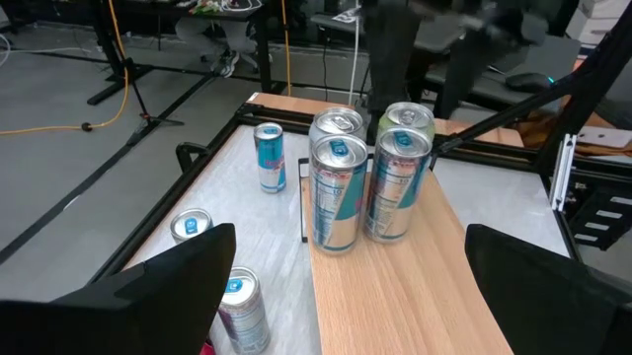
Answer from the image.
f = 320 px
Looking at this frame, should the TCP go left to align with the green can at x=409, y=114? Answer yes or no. no
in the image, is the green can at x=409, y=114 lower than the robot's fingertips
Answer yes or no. no
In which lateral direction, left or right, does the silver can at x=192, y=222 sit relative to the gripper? left
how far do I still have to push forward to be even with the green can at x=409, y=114 24.9 cm
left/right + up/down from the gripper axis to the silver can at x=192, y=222 left: 17.7 cm, then down: 13.9 cm
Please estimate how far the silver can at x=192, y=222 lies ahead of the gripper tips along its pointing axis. 27.7 cm
